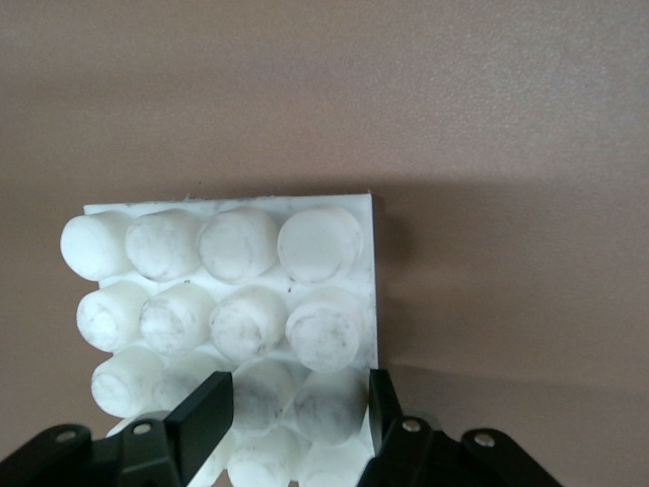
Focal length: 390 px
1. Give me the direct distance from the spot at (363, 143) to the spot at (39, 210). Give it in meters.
0.169 m
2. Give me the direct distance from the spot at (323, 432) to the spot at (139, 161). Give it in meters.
0.138 m
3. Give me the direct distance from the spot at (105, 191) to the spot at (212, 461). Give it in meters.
0.129 m
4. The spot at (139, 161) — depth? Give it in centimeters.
17.5 cm
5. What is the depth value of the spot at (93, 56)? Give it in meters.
0.171 m
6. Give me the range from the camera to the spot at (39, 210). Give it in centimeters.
19.8 cm
